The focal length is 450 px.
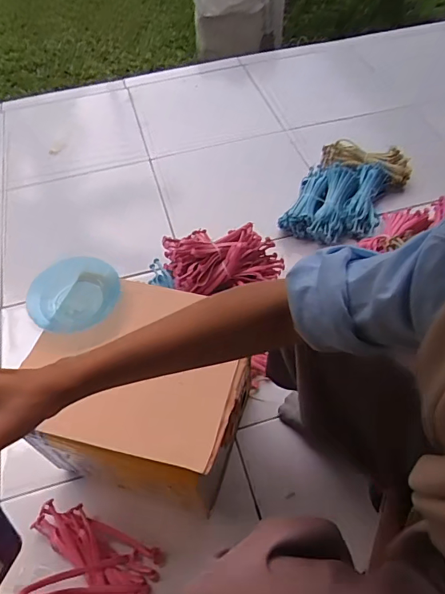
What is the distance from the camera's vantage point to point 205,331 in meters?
0.381

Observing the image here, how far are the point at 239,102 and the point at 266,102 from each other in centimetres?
10.0

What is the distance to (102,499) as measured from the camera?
0.702 m

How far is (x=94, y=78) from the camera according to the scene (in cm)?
187.9

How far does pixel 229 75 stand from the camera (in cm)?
143.7

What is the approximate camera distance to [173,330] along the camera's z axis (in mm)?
381

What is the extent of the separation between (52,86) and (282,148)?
1135 mm

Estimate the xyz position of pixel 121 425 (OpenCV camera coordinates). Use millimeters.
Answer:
(-116, 147, 515)

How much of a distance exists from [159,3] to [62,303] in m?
2.248

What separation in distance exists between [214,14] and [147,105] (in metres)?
0.471

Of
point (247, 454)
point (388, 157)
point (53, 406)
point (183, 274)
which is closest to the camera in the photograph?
point (53, 406)

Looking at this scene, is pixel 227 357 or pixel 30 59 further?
pixel 30 59

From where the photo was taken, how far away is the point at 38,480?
73.5 centimetres

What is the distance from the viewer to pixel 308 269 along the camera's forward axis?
35.9 centimetres

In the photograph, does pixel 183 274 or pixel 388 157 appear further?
pixel 388 157

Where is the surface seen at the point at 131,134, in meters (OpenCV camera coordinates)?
(-0.306, -0.543, 1.503)

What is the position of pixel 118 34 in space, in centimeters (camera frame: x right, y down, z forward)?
(-54.9, -138.3, 236.1)

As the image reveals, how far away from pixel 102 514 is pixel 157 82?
119.6 centimetres

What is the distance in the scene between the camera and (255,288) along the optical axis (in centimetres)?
39.7

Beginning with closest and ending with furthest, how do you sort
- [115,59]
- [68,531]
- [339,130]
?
[68,531], [339,130], [115,59]

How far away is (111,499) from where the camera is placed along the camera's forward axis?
2.294ft

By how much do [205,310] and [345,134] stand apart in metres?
1.076

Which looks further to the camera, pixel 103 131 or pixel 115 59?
pixel 115 59
